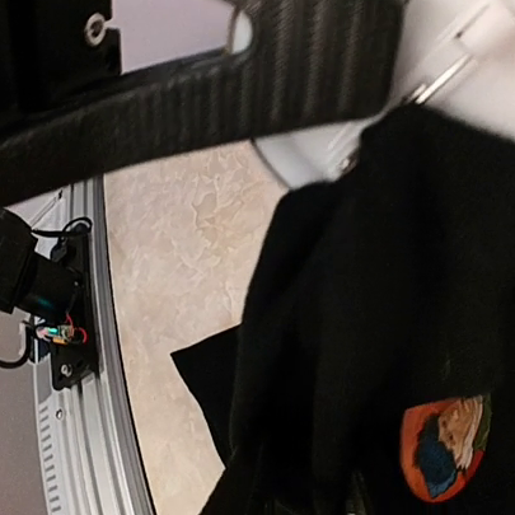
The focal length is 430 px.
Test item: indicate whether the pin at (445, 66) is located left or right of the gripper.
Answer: right
